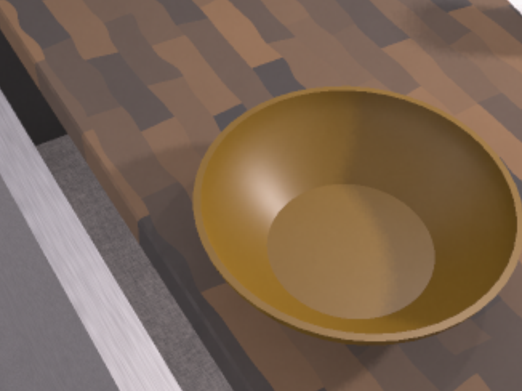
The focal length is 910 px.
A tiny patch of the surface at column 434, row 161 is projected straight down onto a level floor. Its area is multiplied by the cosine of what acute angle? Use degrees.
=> 48 degrees
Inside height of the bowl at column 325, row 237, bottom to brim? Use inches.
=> 2.0 in
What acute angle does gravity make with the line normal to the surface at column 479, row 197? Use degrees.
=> 51 degrees
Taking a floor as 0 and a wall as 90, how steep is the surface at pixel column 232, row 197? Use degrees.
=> 47 degrees
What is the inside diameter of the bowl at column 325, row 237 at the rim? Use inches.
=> 7.7 in
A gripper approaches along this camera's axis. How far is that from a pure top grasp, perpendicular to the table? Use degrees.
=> 41 degrees
